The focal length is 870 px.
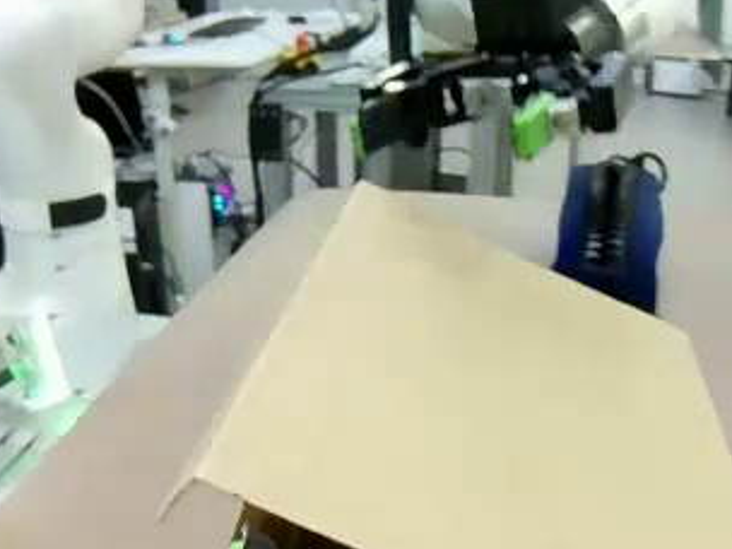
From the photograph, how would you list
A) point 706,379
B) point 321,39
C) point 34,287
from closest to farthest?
point 706,379, point 34,287, point 321,39

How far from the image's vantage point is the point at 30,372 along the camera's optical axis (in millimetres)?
766

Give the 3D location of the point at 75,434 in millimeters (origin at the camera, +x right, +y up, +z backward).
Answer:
(-178, -95, -508)

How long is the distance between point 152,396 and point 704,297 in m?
0.43

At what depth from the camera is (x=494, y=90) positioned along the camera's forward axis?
481 millimetres

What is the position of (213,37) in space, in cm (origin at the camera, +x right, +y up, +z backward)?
(-47.2, 70.6, -255.5)

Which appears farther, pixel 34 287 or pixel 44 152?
pixel 34 287

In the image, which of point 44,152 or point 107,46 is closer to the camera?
point 44,152

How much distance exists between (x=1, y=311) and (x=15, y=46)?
10.73 inches

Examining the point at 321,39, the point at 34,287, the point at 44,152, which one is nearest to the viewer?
the point at 44,152

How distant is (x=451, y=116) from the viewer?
0.49m

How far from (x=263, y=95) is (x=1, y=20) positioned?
5.462 feet

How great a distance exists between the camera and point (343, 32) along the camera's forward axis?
103.70 inches

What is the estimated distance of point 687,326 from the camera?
61.8 cm

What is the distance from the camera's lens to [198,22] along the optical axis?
2857mm

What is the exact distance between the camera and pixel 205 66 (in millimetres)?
2191

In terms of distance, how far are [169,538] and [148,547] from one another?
1.3 cm

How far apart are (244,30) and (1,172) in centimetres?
213.1

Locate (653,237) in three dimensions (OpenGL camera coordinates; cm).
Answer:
(19.2, 2.5, -56.6)

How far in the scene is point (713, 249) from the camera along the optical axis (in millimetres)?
760

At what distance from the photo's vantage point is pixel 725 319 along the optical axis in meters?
0.63

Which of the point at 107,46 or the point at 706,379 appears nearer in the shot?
the point at 706,379

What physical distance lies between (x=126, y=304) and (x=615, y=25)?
0.53 metres
